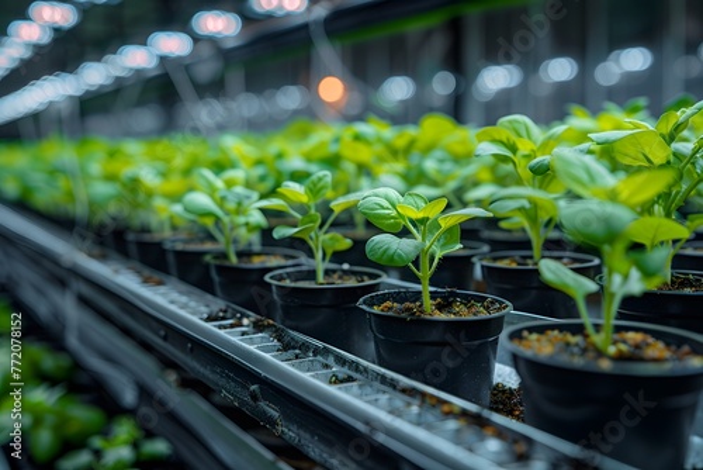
Prompt: distance from camera to the black plastic pot at (x=437, y=344)?
A. 28.5 cm
B. 59.4 cm
Response: B. 59.4 cm

Prompt: Determine the physical width of the plant stem at (x=425, y=280).
Response: 0.5 cm

Prompt: Longest side of the black plastic pot at (x=437, y=344) — how long?
A. 28.9 cm
B. 9.3 cm
C. 51.0 cm
D. 16.3 cm
Response: B. 9.3 cm

Prompt: What's the depth to the green leaf at (x=595, y=221)?
A. 48.4 cm
B. 92.8 cm
Response: A. 48.4 cm

Prompt: how far away is the plant stem at (x=425, y=280) from the camera in this shot
A. 28.7 cm
B. 135.0 cm
C. 62.2 cm
D. 292.8 cm
Response: C. 62.2 cm

